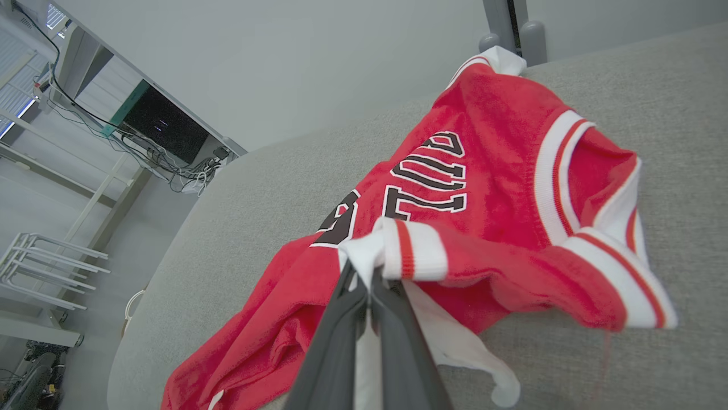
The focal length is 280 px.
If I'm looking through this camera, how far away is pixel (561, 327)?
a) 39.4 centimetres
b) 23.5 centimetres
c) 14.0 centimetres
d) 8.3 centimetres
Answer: c
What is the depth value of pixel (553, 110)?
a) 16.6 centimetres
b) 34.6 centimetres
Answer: a
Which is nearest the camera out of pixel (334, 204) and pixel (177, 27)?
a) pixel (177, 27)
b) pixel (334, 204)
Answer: b
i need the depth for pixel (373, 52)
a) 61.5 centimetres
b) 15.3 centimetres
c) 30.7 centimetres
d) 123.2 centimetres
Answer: a
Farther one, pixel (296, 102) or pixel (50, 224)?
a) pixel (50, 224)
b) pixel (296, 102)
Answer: a
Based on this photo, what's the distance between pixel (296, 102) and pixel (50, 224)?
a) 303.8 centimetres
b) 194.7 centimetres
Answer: a
